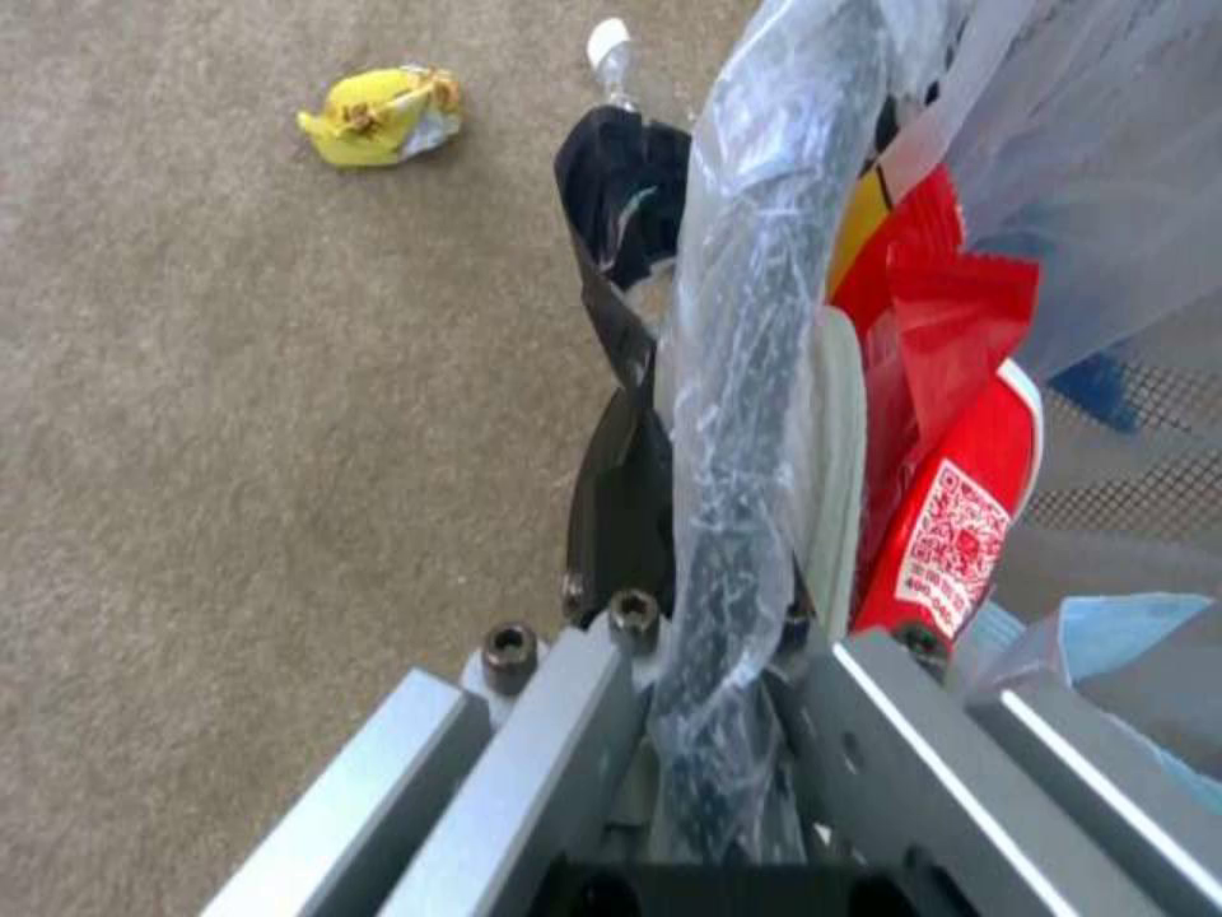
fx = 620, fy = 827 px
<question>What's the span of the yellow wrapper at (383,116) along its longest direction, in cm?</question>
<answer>9.6 cm</answer>
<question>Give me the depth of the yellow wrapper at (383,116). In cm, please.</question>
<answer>38.5 cm</answer>
